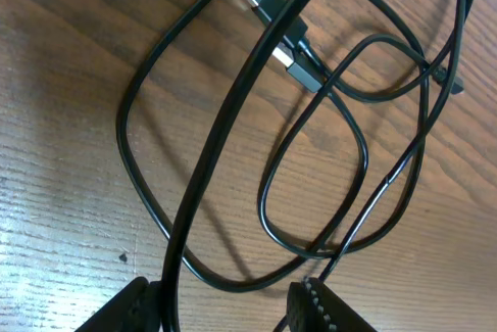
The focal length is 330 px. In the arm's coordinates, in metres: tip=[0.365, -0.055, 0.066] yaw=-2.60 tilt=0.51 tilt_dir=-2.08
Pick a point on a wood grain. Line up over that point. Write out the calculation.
Wood grain: at (25, 216)
Going straight down, the gripper lands at: (159, 219)
Error right in the picture ≈ -0.056 m
Error up in the picture ≈ 0.009 m
Picture right, in the arm's axes = (cos(yaw), sin(yaw)) = (cos(-2.60), sin(-2.60)) = (-0.857, -0.516)
Picture up, in the arm's axes = (-sin(yaw), cos(yaw)) = (0.516, -0.857)
Move = error right × picture right + error up × picture up = -0.056 × (-0.857, -0.516) + 0.009 × (0.516, -0.857) = (0.053, 0.021) m
Goal = tip + move = (0.365, -0.055) + (0.053, 0.021) = (0.418, -0.034) m
Distance to move = √(0.053² + 0.021²) = 0.057 m
Lined up before moving (within 0.02 m)? 0.057 ≥ 0.02, so no
